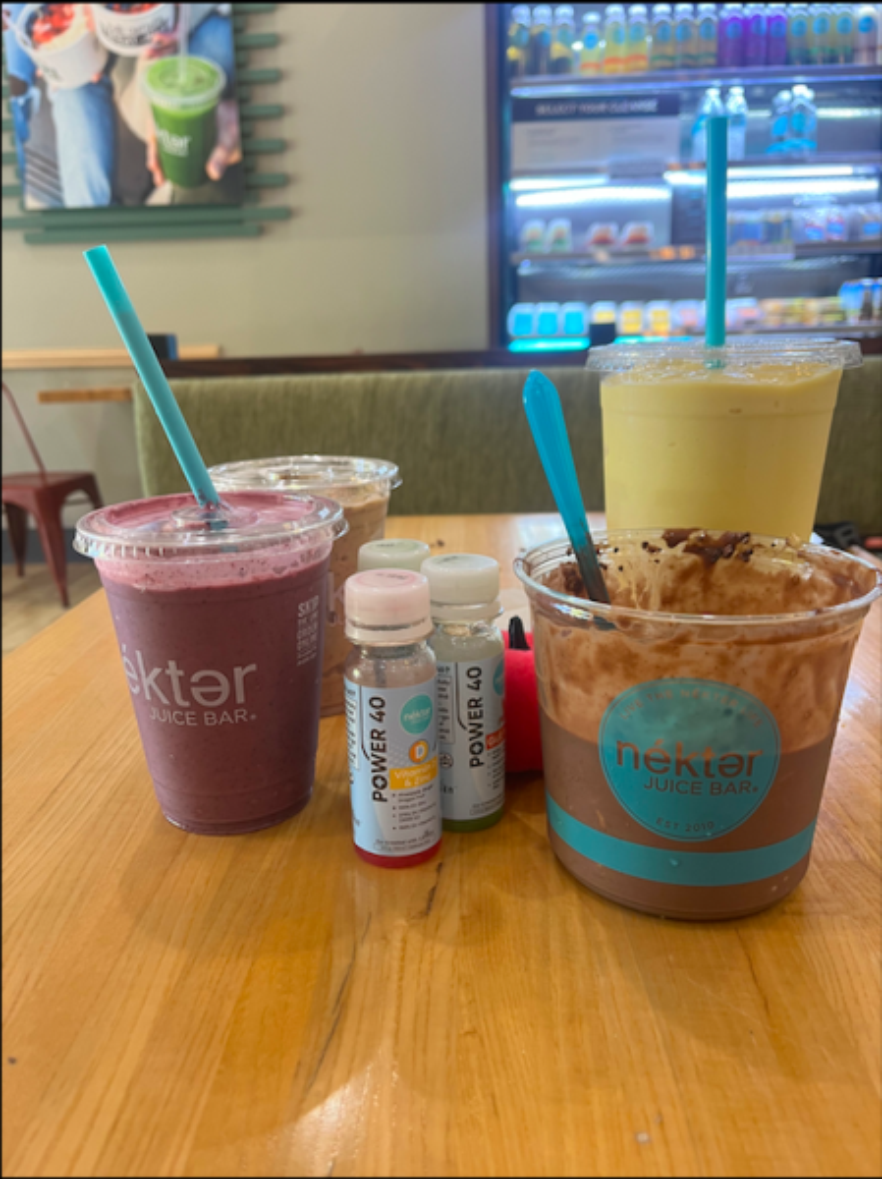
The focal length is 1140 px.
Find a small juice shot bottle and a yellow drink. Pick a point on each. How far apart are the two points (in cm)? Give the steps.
Small juice shot bottle: pixel (393, 720), depth ≈ 36.6 cm
Yellow drink: pixel (717, 433), depth ≈ 49.4 cm
Difference in the image plane ≈ 17.4 cm
Depth difference = 49.4 - 36.6 = 12.8 cm
Straight-line distance = √(difference in the image plane² + depth difference²) = √(17.4² + 12.8²) = 21.6 cm
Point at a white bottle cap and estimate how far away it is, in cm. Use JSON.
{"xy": [387, 608], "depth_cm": 36.1}
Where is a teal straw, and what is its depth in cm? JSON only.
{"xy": [152, 374], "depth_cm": 38.1}
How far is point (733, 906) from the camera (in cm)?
35.4
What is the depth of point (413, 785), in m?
0.377
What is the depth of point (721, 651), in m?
0.336
